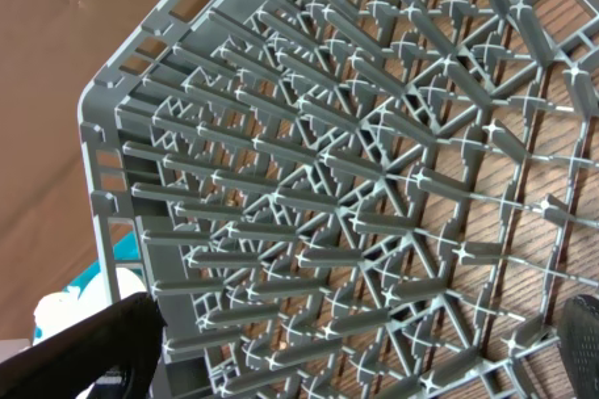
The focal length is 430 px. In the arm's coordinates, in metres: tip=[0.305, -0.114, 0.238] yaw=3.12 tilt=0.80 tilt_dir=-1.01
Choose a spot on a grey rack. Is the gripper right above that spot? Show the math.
Grey rack: pixel (248, 112)
Where the gripper would land: (529, 276)
Offset right in the picture: about -0.275 m
Offset up in the picture: about 0.163 m
Picture right, in the arm's axes = (cos(yaw), sin(yaw)) = (cos(3.12), sin(3.12)) = (-1.000, 0.022)
Picture up, in the arm's axes = (-sin(yaw), cos(yaw)) = (-0.022, -1.000)
Move = offset right * picture right + offset up * picture up = -0.275 * (-1.000, 0.022) + 0.163 * (-0.022, -1.000) = (0.271, -0.169) m
New position = tip + move = (0.305, -0.114) + (0.271, -0.169) = (0.576, -0.283) m
Length of the move = sqrt(0.271^2 + (-0.169)^2) = 0.319 m
Lined up (within 0.02 m)? 0.319 >= 0.02, so no
